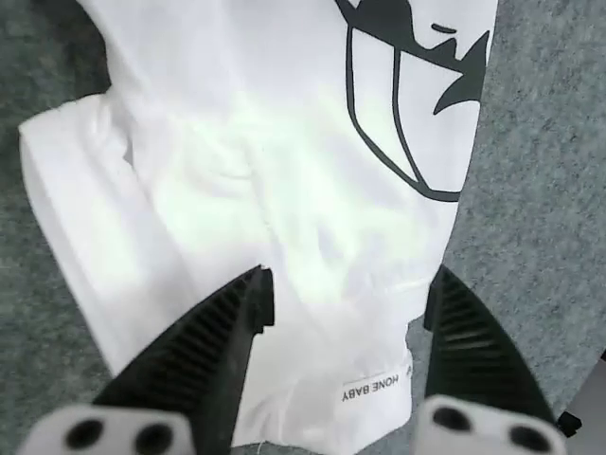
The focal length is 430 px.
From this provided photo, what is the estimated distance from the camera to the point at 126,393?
0.273 ft

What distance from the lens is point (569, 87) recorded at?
0.718ft

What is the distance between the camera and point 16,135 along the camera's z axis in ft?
0.472

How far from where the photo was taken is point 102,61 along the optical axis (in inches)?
5.71

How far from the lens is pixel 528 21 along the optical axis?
20.0 cm

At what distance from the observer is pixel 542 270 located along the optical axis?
0.864 ft

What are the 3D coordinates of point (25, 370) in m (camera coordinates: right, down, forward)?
(-0.110, 0.060, 0.174)

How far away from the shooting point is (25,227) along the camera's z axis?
155 millimetres

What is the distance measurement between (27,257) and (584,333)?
0.344 metres

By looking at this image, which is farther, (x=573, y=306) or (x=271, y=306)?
(x=573, y=306)

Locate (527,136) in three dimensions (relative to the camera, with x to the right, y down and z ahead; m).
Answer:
(0.117, -0.044, 0.220)

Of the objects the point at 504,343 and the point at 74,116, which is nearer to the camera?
the point at 504,343

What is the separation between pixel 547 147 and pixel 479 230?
0.056 m

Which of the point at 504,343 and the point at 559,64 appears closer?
the point at 504,343

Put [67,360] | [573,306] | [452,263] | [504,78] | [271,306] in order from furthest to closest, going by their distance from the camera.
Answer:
1. [573,306]
2. [452,263]
3. [504,78]
4. [67,360]
5. [271,306]

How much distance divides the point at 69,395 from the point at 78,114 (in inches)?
4.82

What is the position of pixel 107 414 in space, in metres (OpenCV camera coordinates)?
(-0.033, 0.033, 0.075)

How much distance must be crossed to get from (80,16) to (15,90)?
32 millimetres

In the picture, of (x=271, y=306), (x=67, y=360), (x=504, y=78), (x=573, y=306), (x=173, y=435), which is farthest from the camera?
(x=573, y=306)

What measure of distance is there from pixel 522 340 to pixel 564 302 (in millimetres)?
37

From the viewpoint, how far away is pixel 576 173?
9.54 inches

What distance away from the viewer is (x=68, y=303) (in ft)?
0.556

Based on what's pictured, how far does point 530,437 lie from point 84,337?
16.5cm
